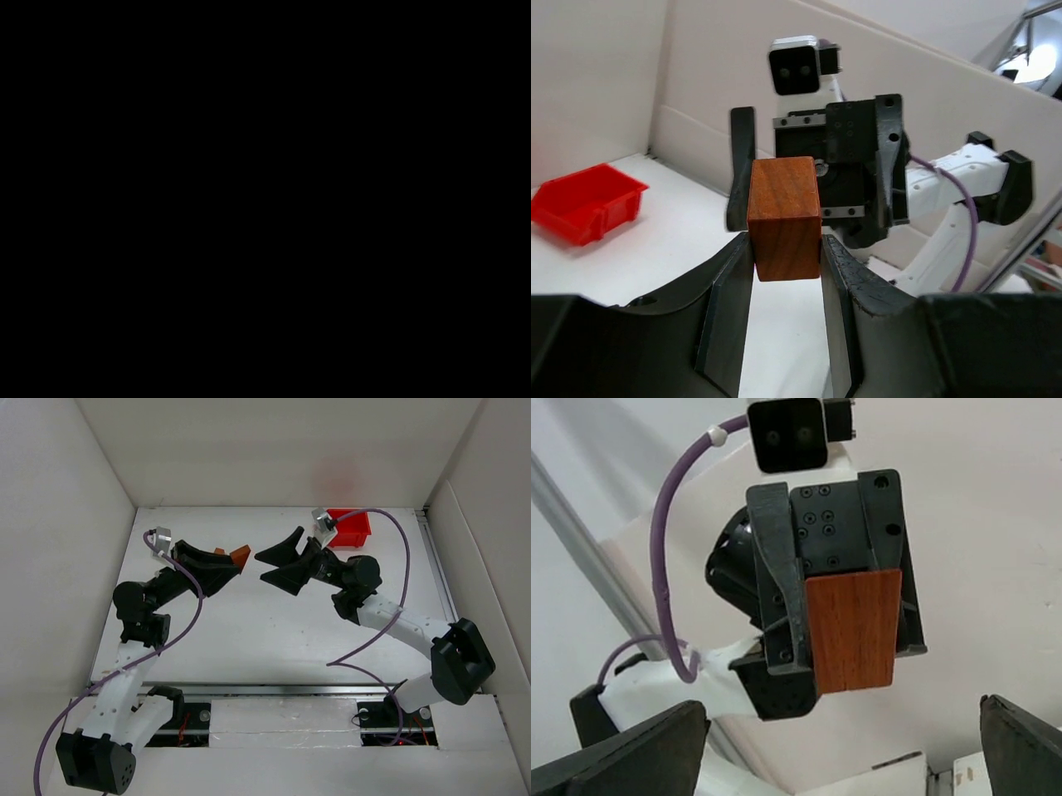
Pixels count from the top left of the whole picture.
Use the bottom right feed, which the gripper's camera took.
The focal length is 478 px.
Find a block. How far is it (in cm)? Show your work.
Location: (853, 631)
Endpoints: (810, 636), (898, 626)
Apparent span = sqrt((898 - 810)^2 + (636 - 626)^2) = 89 px
Real span ≈ 3.1 cm
Distance = focal length * real span / apparent span = 478 * 3.1 / 89 = 16.6 cm
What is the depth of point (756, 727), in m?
0.839
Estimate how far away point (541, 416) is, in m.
0.730
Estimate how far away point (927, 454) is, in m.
0.594
